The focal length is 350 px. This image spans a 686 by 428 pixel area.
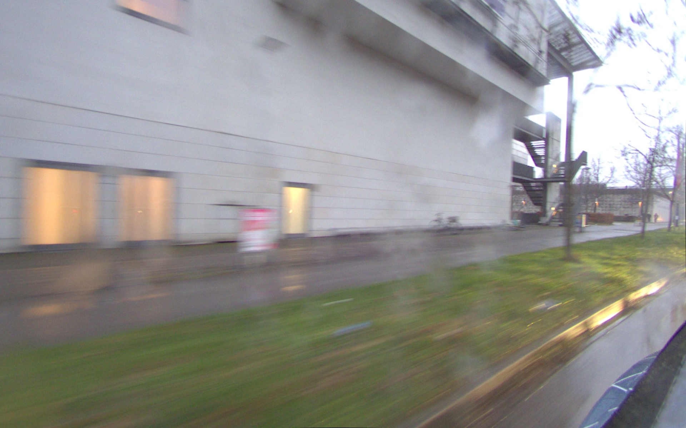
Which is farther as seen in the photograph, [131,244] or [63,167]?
[131,244]

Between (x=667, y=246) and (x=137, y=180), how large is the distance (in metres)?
18.0

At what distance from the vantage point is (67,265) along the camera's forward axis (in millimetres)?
7103

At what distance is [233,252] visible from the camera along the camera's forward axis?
30.8 feet

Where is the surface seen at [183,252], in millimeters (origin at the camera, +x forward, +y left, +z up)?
(9357, 4094, -1091)

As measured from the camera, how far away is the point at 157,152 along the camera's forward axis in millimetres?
10452

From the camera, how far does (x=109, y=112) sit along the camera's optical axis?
379 inches

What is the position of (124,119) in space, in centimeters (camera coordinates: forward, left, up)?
(985, 594, 243)

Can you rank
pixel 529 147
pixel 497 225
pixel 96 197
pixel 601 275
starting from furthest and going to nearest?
pixel 529 147 > pixel 497 225 > pixel 96 197 > pixel 601 275

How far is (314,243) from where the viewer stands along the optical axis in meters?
12.1

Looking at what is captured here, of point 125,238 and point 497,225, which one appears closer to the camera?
point 125,238

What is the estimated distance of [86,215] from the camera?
30.7ft

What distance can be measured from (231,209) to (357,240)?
4.76 meters

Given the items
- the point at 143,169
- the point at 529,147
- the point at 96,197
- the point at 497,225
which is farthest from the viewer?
the point at 529,147

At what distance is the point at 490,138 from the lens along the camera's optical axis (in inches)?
981

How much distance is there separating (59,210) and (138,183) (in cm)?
193

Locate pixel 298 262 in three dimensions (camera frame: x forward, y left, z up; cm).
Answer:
(825, 92, -119)

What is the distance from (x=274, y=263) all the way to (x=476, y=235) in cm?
1266

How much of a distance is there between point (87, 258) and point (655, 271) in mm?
13084

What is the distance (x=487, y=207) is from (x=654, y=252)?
45.1ft

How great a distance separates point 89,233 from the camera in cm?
942

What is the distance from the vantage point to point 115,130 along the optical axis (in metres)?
9.73

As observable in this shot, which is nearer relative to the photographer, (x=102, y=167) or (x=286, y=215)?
(x=102, y=167)
